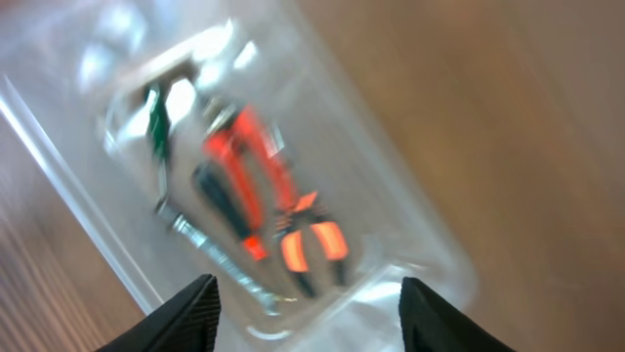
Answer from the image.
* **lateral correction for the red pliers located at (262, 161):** Left.
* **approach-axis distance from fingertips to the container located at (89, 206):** 6.8 inches.
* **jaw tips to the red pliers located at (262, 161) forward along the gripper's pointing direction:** 8.7 inches.
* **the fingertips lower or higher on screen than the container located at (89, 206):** Lower.
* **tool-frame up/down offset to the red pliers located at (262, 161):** Down: 1.9 inches.
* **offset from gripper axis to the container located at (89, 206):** Left: 7.9 inches, then down: 2.9 inches.
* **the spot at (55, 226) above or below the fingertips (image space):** Above.
